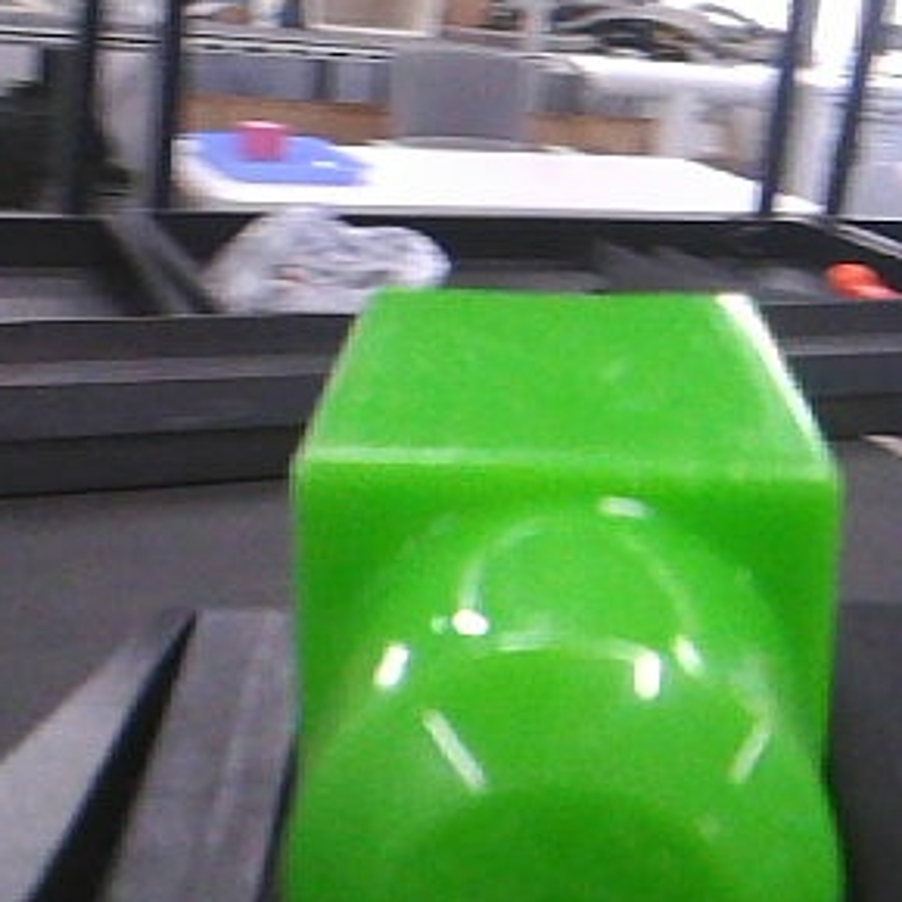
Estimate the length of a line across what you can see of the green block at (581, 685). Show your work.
Physical size: about 3.4 cm
Edges: (300, 685), (832, 685)
Apparent size = 832 - 300 = 532 px
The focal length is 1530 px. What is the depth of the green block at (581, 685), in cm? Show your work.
Distance from the camera = focal length * physical size / apparent size = 1530 * 3.4 / 532 = 9.8 cm
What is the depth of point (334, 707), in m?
0.092
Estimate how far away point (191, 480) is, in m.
1.018
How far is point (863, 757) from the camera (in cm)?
10.0
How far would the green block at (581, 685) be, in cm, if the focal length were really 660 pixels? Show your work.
Distance from the camera = focal length * physical size / apparent size = 660 * 3.4 / 532 = 4.2 cm
